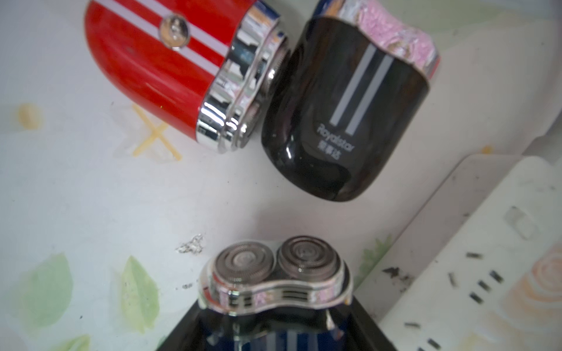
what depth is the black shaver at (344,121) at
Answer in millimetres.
About 73 mm
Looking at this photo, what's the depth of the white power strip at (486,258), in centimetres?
About 9.0 cm
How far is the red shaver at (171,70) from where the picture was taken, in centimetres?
About 7.1 cm
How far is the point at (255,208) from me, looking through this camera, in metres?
About 0.110 m
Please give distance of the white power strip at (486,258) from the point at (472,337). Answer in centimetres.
About 7.6 cm
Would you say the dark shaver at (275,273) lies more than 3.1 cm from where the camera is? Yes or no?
Yes
